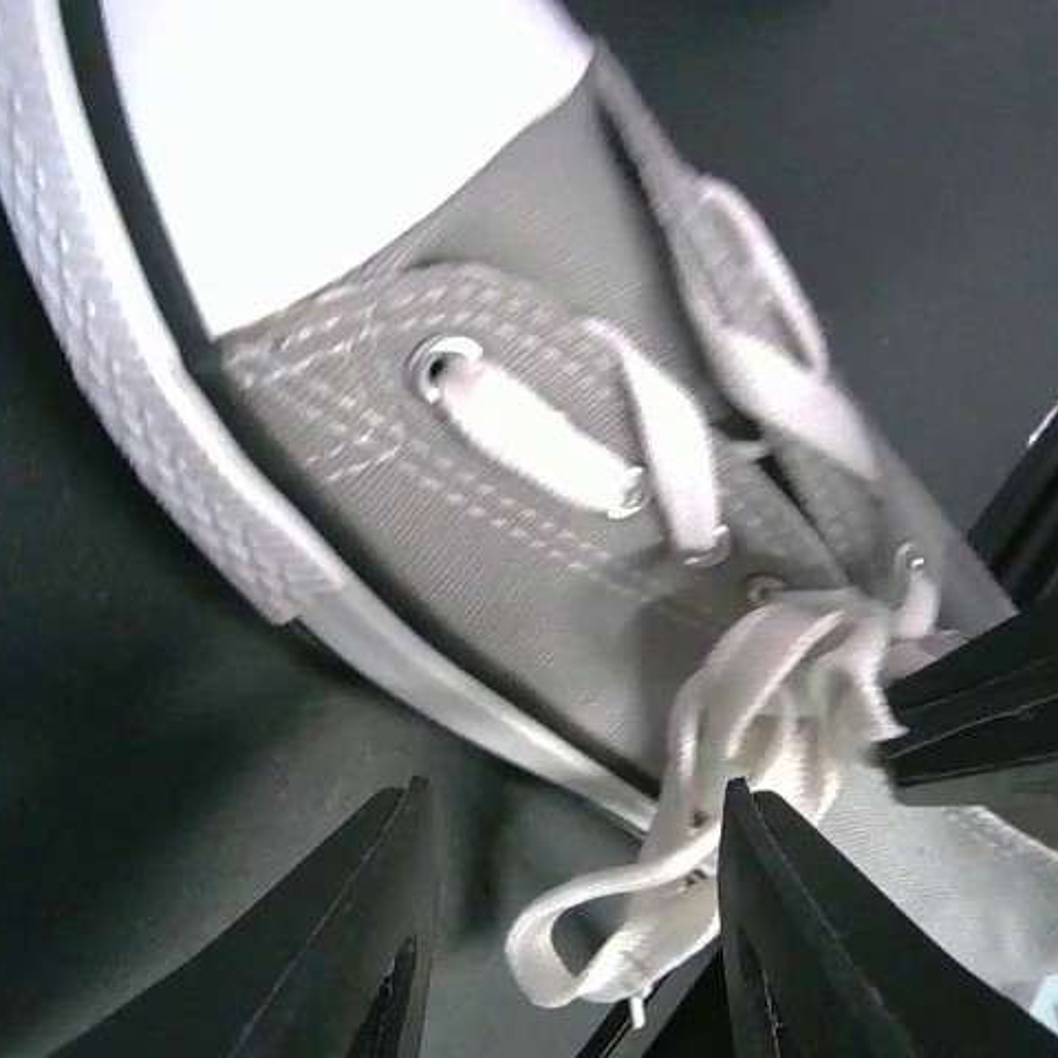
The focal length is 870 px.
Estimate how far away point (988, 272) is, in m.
0.284
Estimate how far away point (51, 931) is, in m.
0.106
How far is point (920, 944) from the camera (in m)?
0.060
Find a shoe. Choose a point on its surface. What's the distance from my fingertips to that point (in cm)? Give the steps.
Where the fingertips would meet: pixel (578, 834), depth ≈ 9.6 cm
Shoe: pixel (470, 375), depth ≈ 10.1 cm
Ahead = object depth - fingertip depth = 10.1 - 9.6 = 0.5 cm
Right of the fingertips ≈ -1.3 cm
Down from the fingertips ≈ -5.2 cm
Total distance = √(ahead² + right² + down²) = √(0.5² + (-1.3)² + (-5.2)²) = 5.4 cm
